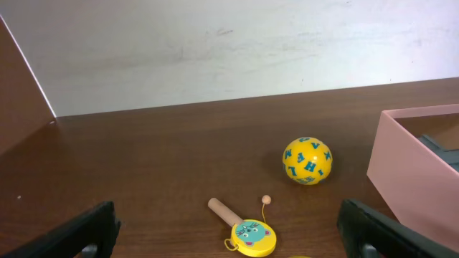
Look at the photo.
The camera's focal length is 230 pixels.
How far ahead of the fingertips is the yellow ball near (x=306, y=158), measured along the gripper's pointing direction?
About 194 mm along the axis.
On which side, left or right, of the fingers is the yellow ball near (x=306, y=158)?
Hmm, right.
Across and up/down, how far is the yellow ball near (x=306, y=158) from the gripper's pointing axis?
It's 102 mm to the right and 101 mm down in the gripper's frame.
